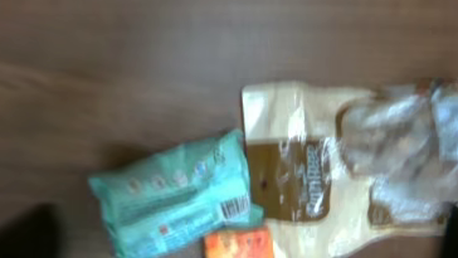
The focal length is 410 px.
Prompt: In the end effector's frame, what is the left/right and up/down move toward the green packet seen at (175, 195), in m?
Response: It's 0.039 meters to the left and 0.134 meters down in the gripper's frame.

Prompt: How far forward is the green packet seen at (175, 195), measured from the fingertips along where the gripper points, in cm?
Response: Still 16.3 centimeters.

